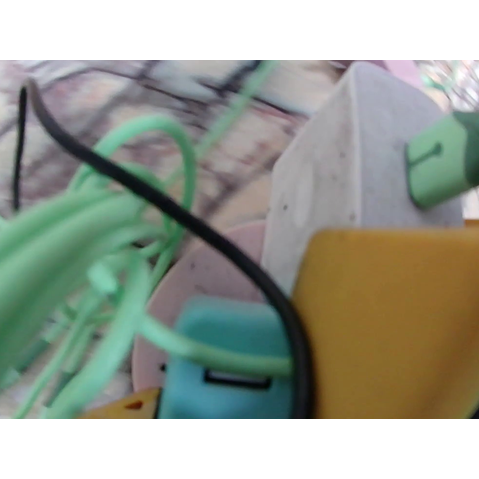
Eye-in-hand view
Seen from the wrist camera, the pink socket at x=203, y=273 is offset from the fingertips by 0.3 centimetres right.
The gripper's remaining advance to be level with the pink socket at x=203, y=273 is 3.1 centimetres.
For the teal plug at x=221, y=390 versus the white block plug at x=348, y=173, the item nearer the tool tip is the teal plug.
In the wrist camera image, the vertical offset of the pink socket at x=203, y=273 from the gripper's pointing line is 2.4 centimetres up.
